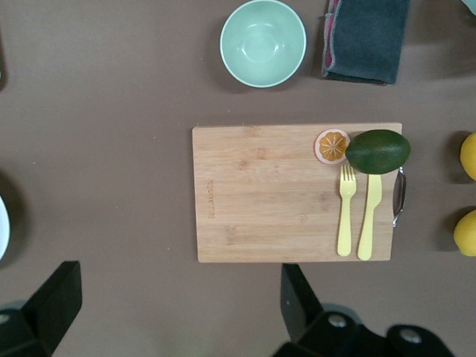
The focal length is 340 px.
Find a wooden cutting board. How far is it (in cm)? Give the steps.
Pixel: (268, 201)
Edge pixels: (296, 125), (298, 262)
Size in pixels = √((298 − 296)² + (262 − 125)²) = 137 px
True size ≈ 24.0 cm
Depth = focal length × true size ÷ size in pixels = 340 × 24.0 ÷ 137 = 59.6 cm
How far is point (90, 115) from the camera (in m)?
0.566
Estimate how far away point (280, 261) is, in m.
0.591
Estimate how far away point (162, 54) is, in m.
0.541
